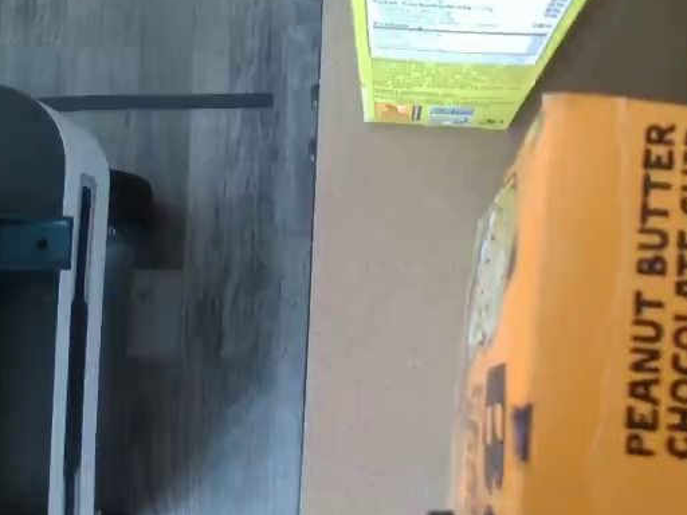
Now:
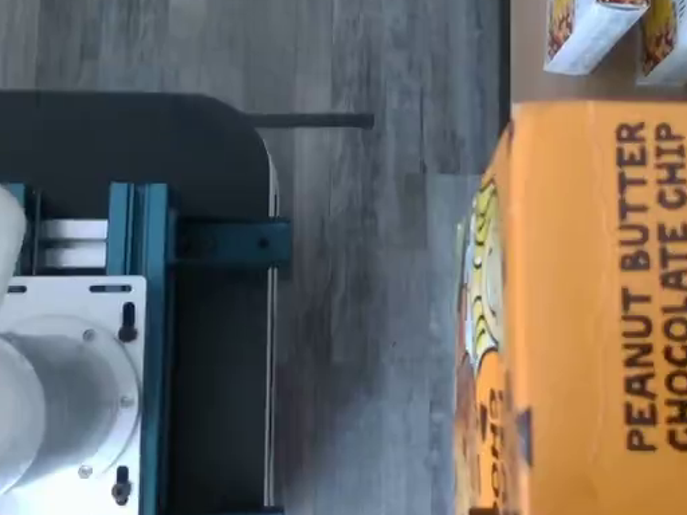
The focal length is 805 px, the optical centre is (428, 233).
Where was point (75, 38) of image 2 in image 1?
out of view
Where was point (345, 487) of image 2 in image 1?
[232, 484]
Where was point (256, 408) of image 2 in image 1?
[41, 417]
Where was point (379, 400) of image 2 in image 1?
[269, 395]
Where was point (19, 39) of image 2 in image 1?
out of view
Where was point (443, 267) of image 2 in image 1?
hidden
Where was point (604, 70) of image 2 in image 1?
hidden
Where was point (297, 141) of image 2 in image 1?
[192, 123]
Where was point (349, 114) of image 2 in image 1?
[248, 94]
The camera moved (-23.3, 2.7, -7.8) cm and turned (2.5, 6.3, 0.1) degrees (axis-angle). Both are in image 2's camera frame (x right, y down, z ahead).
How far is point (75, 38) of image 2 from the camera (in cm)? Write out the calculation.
Same point in image 1: out of view, so can't triangulate
Estimated depth ≈ 105.9 cm
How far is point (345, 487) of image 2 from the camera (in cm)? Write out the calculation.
Same point in image 1: (232, 484)
Lens distortion: small
Corrected for the turn = (232, 484) rotated by (-2.5, -6.3, -0.1) degrees = (132, 533)
Shift in x = 132 - 345 = -213 px
Pixels from centre = 132 - 428 = -296 px
Depth = (focal length × move right - pixels from centre × move ahead) / shift = (805 × (-23.3) - (-296) × (-7.8)) / (-213) = (-18756.5 - 2308.8) / (-213) = -21065.3 / (-213) = 98.9 cm
